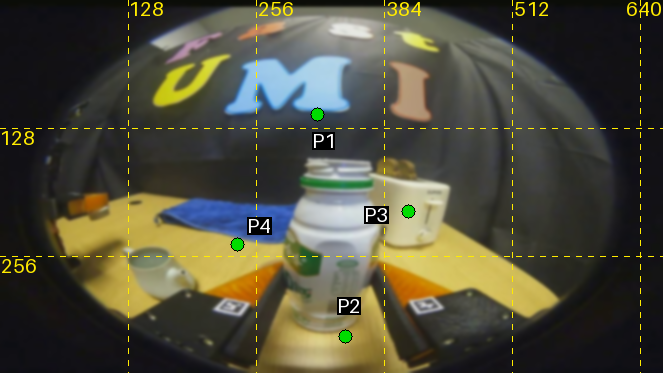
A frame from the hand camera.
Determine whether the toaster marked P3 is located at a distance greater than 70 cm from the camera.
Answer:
No.
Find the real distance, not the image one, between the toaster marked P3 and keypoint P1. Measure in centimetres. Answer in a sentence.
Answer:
The real-world distance between the toaster marked P3 and keypoint P1 is approximately 34.6 cm.
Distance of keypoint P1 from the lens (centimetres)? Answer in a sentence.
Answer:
In camera coordinates, keypoint P1 has a depth of 44.0 cm.
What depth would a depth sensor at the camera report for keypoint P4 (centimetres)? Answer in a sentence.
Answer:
As far as I can tell, keypoint P4 is 27.0 cm from the camera.
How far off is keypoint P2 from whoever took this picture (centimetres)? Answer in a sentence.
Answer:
From where the picture was taken, keypoint P2 is about 11.0 cm away.
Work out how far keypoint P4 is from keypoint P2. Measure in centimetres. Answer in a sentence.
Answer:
The distance of keypoint P4 from keypoint P2 is about 24.7 cm.
